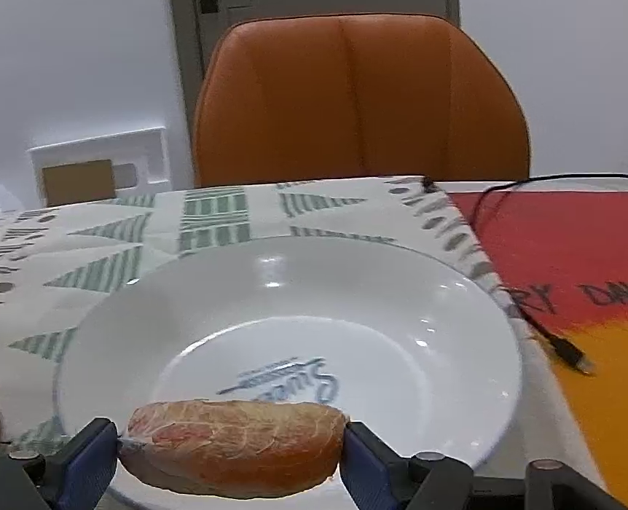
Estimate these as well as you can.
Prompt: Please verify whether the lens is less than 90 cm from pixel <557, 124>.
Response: Nope

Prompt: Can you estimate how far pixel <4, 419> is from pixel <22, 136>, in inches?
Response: 65.3 in

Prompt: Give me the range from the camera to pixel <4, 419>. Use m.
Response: 0.239 m

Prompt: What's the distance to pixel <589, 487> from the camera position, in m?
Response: 0.079 m

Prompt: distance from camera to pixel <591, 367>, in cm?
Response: 27.2 cm

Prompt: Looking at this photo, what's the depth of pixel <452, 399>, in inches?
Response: 9.0 in

